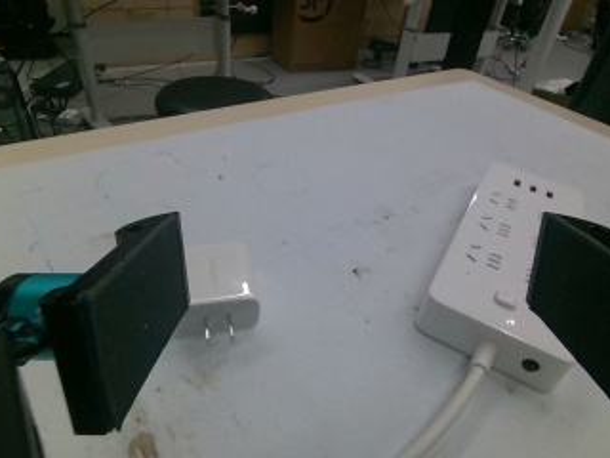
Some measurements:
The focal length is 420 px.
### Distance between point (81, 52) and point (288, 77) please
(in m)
Somewhere around 1.298 m.

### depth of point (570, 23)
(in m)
That's 3.473 m.

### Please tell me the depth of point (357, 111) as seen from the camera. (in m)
That's 0.523 m.

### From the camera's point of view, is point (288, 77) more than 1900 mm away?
yes

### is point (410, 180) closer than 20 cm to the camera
no

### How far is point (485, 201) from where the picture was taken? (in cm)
33.1 cm from the camera.

